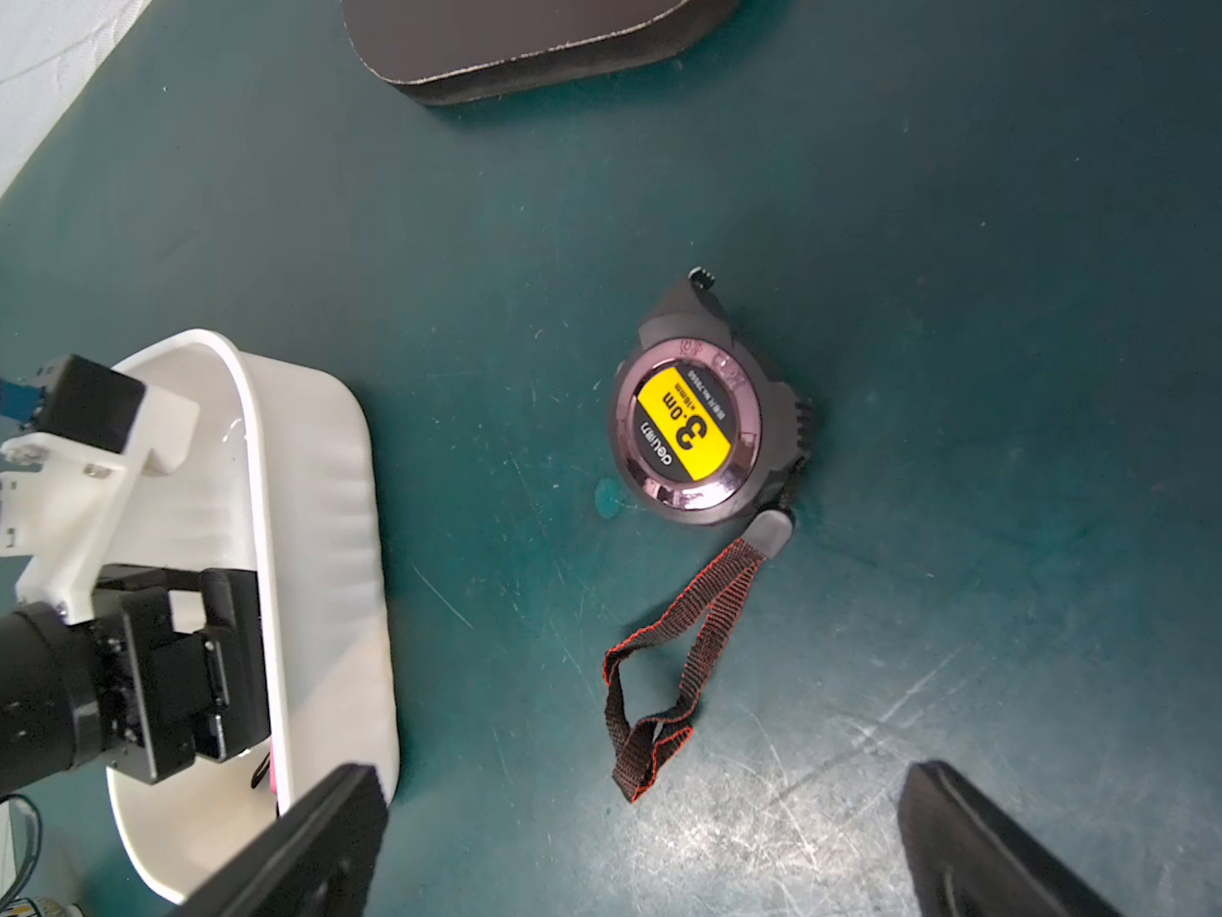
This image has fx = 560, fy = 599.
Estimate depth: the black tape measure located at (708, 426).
169 mm
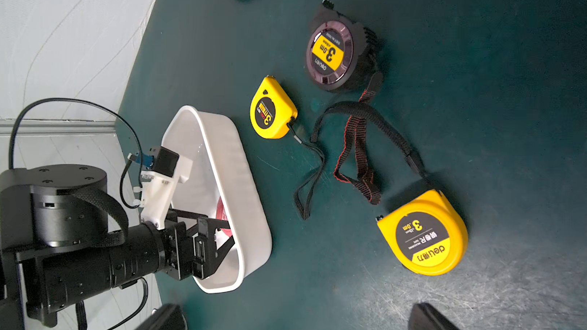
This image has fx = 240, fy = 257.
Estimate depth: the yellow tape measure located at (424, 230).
188 mm
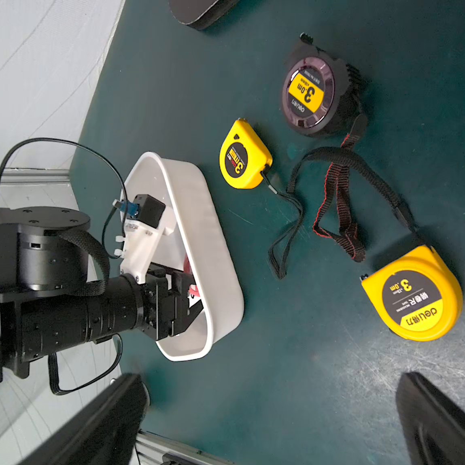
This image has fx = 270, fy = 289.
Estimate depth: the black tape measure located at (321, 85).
204 mm
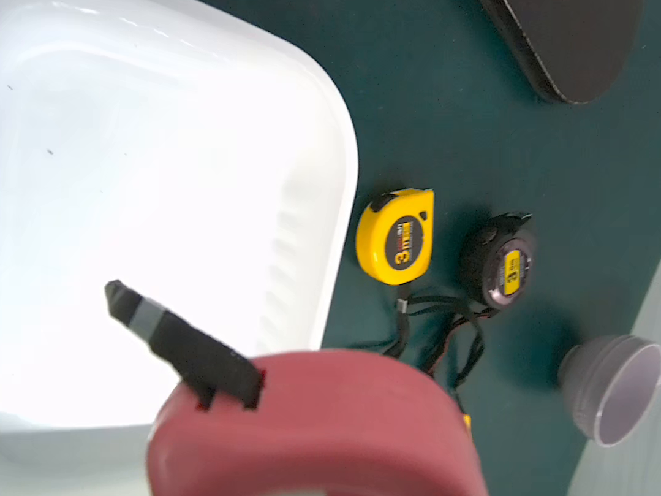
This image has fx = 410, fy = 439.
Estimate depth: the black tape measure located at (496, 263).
303 mm
